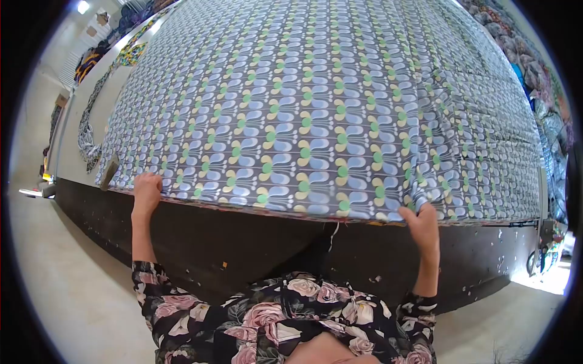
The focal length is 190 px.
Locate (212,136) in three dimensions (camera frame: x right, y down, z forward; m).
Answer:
(-0.207, -0.133, 0.421)

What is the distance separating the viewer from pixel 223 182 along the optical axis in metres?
0.394

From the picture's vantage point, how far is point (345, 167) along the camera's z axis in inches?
14.69

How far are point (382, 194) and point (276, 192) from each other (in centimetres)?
21.7

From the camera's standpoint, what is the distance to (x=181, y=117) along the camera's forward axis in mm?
441

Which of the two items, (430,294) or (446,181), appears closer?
(430,294)

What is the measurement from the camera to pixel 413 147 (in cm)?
34.2

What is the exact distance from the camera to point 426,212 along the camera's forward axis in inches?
11.13

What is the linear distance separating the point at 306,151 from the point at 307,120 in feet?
0.250

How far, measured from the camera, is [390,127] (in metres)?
0.377

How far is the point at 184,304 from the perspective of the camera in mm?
232

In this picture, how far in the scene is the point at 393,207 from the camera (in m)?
0.350

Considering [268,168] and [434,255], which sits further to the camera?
[268,168]

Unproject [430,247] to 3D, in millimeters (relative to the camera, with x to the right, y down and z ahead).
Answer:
(246, 106, 264)

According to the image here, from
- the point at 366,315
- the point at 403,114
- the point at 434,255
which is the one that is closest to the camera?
the point at 366,315

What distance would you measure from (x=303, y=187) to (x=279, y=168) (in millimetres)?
65

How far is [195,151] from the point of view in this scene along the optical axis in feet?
1.382

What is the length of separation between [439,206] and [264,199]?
393mm

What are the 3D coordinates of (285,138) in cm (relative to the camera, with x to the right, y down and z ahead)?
(-2.3, -11.0, 39.6)

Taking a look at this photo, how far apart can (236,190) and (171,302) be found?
0.874 ft

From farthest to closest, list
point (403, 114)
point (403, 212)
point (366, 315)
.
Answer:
point (403, 114)
point (403, 212)
point (366, 315)

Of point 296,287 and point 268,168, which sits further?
point 268,168

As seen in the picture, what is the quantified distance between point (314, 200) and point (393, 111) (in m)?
0.294
